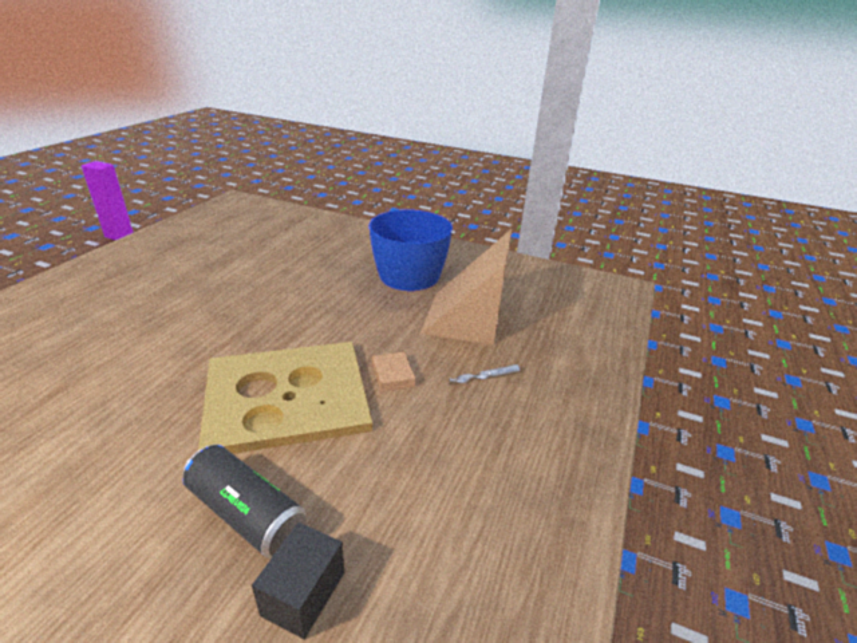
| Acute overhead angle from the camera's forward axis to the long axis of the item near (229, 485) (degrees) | 55 |
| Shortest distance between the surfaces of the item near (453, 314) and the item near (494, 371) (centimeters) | 6.3 |
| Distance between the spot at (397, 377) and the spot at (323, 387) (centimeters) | 9.9 |
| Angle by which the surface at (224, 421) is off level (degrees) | 0 |
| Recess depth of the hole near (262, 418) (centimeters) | 1.2 |
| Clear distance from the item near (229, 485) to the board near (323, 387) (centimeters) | 2.2 |
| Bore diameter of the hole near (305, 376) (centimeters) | 4.6 |
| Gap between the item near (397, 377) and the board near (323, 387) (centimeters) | 2.2 |
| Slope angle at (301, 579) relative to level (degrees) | 0 |
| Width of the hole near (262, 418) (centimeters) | 4.9 |
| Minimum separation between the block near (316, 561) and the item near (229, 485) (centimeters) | 1.1 |
